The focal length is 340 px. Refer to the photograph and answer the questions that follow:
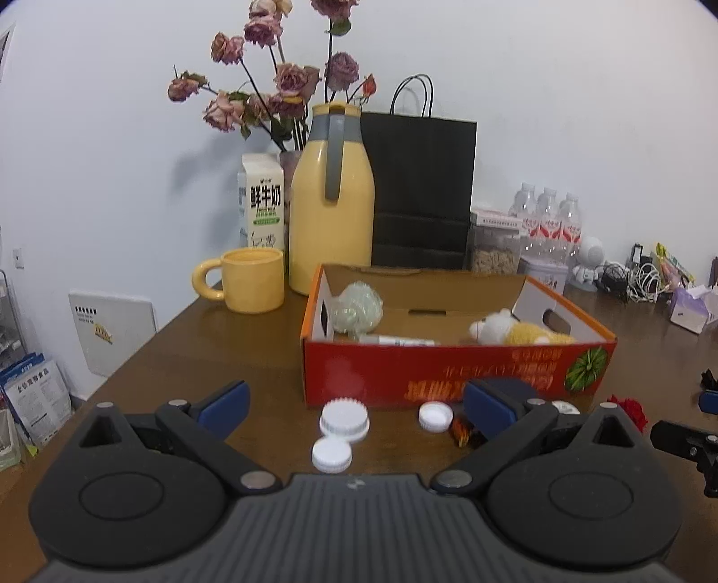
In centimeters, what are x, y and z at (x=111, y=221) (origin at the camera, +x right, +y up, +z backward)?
(-72.1, 23.0, -77.0)

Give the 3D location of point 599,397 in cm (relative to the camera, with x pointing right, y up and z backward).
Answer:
(27.7, -11.1, -29.8)

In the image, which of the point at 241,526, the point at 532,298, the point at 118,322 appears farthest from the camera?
the point at 118,322

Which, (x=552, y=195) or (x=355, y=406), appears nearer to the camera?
(x=355, y=406)

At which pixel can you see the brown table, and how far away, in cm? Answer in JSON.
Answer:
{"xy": [216, 354], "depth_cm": 35.7}

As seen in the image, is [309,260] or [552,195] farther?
[552,195]

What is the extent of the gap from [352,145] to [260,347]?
32.9 cm

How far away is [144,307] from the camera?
2.805ft

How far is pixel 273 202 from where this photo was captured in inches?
22.82

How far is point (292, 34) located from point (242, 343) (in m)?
0.696

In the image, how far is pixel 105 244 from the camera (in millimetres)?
797

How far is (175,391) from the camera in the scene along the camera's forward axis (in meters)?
0.286

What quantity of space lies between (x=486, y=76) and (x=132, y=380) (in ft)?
2.808

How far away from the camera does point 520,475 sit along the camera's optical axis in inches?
2.23

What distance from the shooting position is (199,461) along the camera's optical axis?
6.6cm

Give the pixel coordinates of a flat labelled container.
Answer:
(397,342)

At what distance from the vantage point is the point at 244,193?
22.13 inches

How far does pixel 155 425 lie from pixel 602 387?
43.1 centimetres

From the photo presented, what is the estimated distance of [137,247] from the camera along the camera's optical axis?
79.7 centimetres
